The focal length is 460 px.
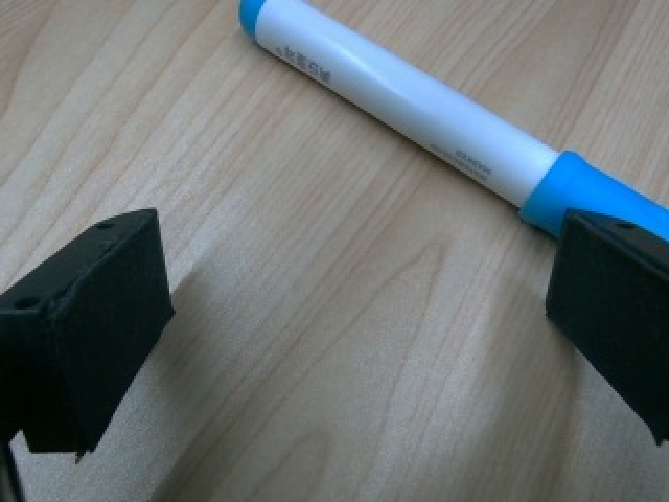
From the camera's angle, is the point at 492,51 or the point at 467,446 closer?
the point at 467,446

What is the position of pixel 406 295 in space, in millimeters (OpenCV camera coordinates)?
(16, 10, 101)

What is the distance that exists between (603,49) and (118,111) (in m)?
0.14

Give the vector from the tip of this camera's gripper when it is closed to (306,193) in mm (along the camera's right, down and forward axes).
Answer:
(-11, -9, 2)

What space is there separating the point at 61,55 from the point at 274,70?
0.06 metres

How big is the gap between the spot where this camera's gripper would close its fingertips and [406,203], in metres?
0.01

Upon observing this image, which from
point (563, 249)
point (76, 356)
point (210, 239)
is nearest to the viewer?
point (76, 356)

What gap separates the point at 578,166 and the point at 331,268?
5.7 centimetres

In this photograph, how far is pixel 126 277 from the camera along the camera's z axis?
7.0cm

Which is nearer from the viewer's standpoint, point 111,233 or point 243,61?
point 111,233

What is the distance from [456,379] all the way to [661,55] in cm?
11.4

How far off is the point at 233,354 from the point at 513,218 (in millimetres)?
72

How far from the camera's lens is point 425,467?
0.09 metres

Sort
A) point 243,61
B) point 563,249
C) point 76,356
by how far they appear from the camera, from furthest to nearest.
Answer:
point 243,61, point 563,249, point 76,356

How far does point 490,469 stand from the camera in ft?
0.29

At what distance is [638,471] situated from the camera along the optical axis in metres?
0.09

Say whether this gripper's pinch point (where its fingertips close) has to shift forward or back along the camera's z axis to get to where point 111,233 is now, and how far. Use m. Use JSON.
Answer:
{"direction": "back", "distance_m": 0.035}

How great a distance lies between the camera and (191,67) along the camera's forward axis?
0.409ft

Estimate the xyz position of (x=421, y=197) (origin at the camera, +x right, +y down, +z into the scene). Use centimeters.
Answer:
(2.1, -1.3, 11.0)

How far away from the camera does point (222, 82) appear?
0.12m

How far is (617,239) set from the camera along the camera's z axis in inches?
2.80

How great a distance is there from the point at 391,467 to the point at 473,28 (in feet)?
0.39

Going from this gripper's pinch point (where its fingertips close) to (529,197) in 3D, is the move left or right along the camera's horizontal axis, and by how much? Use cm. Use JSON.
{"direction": "right", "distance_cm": 3.8}

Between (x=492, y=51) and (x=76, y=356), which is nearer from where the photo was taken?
(x=76, y=356)

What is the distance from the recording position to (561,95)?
4.87 inches

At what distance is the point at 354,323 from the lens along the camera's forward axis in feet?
0.32

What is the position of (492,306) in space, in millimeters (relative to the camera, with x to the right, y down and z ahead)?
(35, 12, 100)
